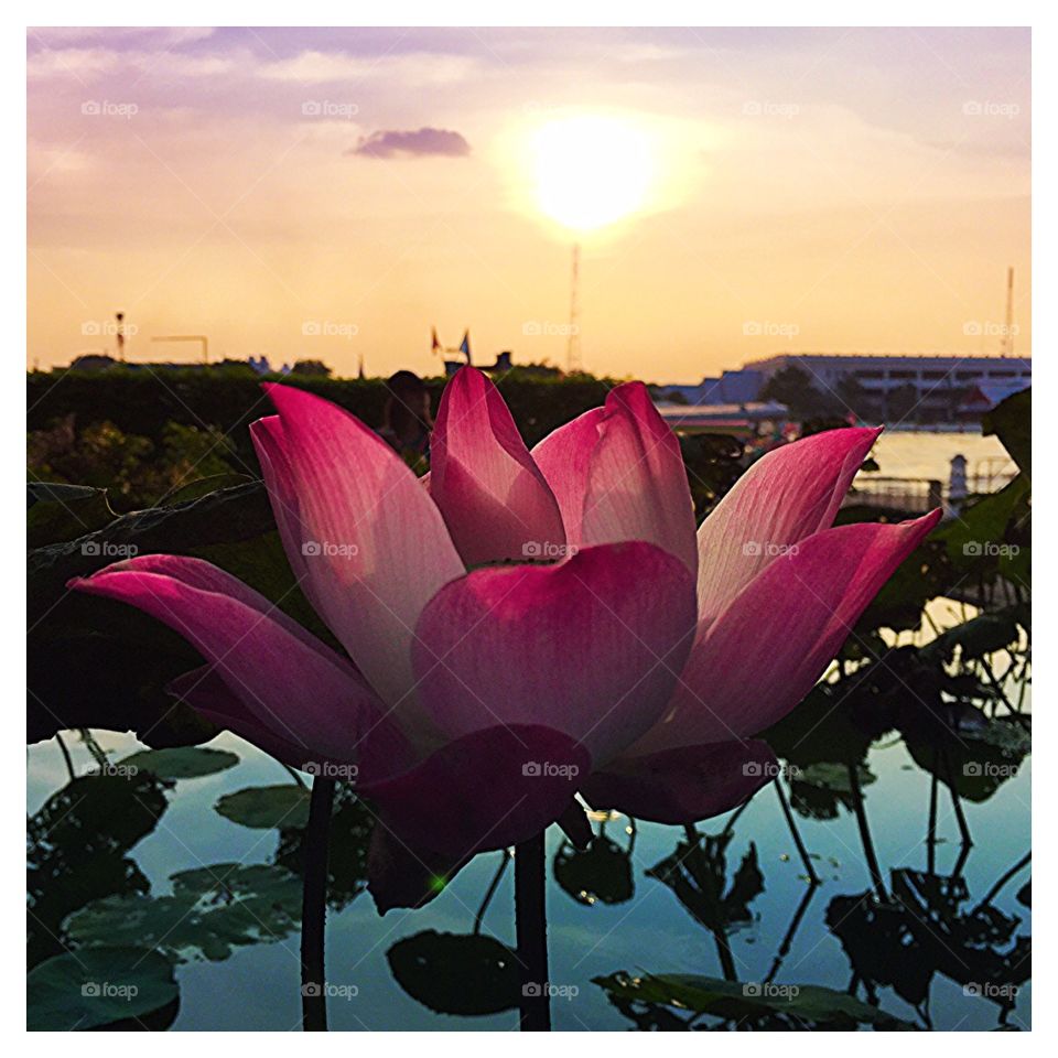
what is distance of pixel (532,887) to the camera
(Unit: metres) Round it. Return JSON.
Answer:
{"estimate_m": 0.70}
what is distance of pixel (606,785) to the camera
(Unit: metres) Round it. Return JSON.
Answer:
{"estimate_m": 0.71}
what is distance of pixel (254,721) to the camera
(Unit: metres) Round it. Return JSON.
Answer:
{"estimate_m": 0.71}
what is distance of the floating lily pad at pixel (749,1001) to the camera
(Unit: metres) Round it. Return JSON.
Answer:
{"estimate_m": 0.90}
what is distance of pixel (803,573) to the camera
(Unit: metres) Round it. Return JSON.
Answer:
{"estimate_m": 0.71}
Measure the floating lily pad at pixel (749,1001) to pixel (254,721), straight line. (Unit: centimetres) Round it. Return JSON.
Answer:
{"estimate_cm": 33}
